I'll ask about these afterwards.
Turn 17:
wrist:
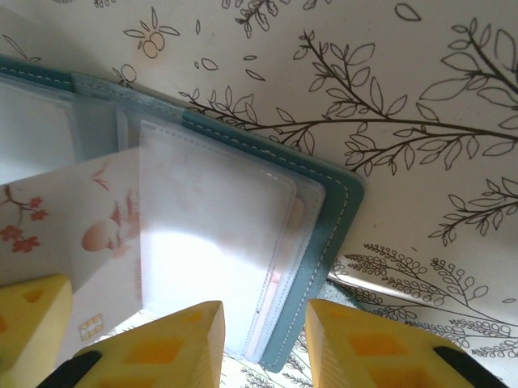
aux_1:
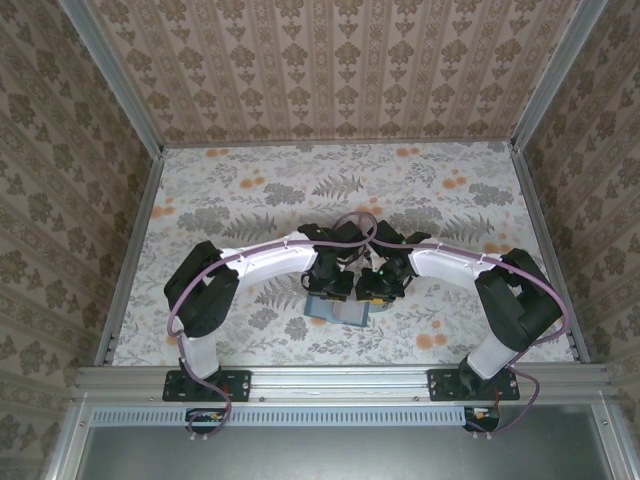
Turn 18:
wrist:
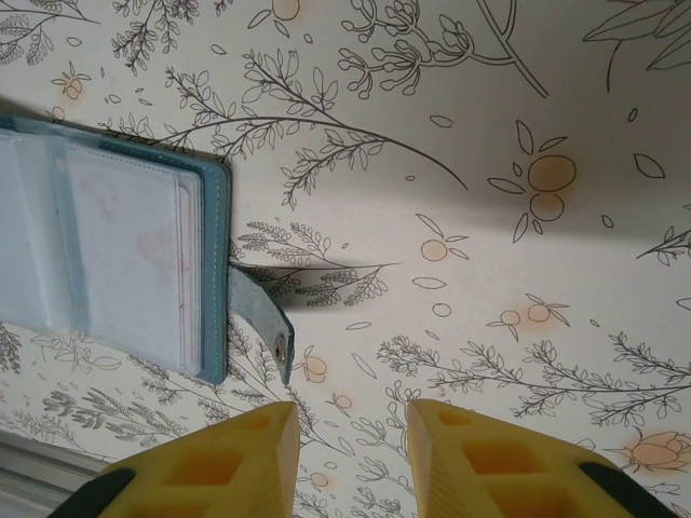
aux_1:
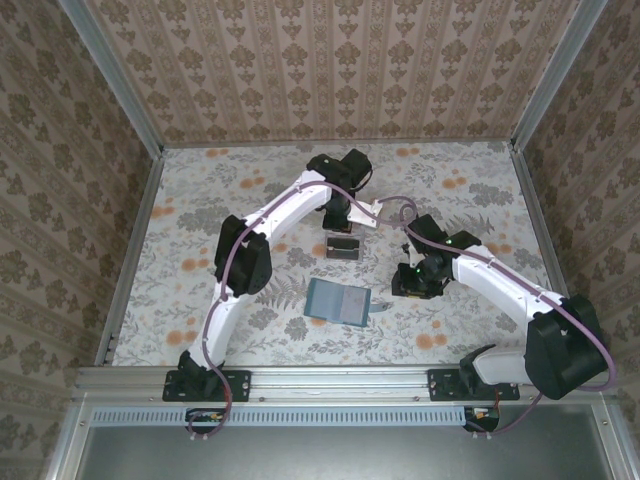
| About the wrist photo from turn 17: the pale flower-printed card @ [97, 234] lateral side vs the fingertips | left |
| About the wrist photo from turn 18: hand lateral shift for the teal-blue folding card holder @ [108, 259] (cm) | 10.3 to the left |
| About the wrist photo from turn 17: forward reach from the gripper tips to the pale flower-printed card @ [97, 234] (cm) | 1.9 |
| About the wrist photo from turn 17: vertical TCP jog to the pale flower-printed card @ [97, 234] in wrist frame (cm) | 1.6 up |
